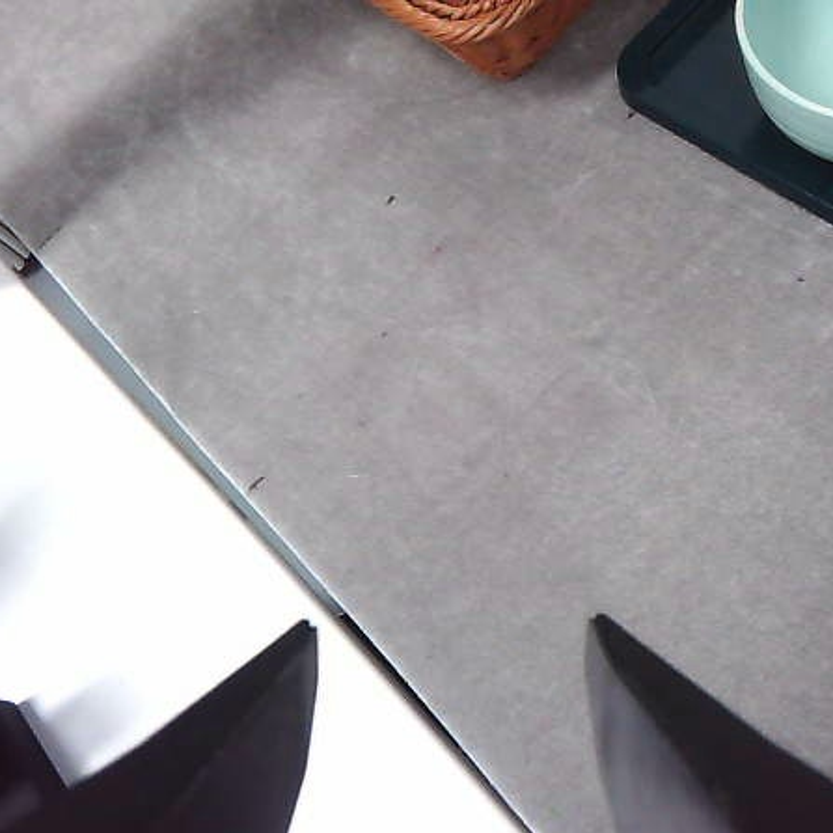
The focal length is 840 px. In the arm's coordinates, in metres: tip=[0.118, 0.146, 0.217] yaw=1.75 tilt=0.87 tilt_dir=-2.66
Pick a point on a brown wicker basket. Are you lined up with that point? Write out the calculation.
Brown wicker basket: at (496, 36)
Spot straight below the gripper: (633, 766)
Error right in the picture: about -0.027 m
Error up in the picture: about 0.309 m
Picture right, in the arm's axes = (cos(yaw), sin(yaw)) = (cos(1.75), sin(1.75)) = (-0.178, 0.984)
Picture up, in the arm's axes = (-sin(yaw), cos(yaw)) = (-0.984, -0.178)
Move = error right * picture right + error up * picture up = -0.027 * (-0.178, 0.984) + 0.309 * (-0.984, -0.178) = (-0.299, -0.082) m
Target = tip + move = (0.118, 0.146) + (-0.299, -0.082) = (-0.181, 0.064) m
Length of the move = sqrt((-0.299)^2 + (-0.082)^2) = 0.310 m
Lined up (within 0.02 m)? 0.310 >= 0.02, so no
